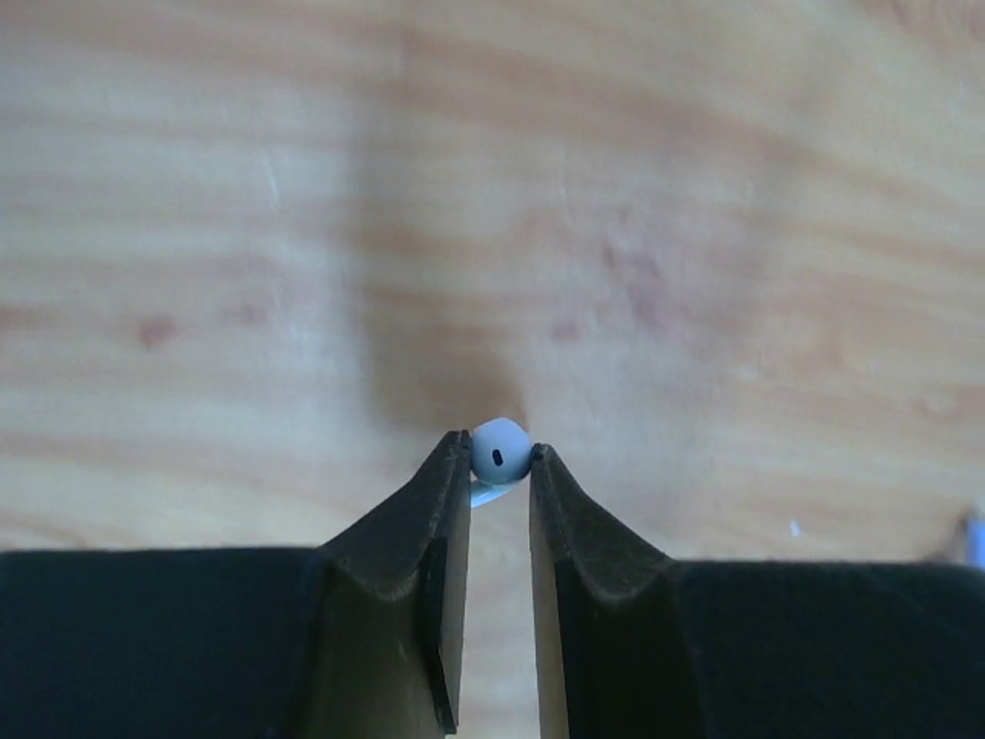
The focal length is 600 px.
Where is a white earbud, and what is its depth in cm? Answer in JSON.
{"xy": [500, 442], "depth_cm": 14.4}
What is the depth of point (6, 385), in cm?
13.7
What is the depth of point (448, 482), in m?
0.108
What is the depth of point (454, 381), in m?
0.151
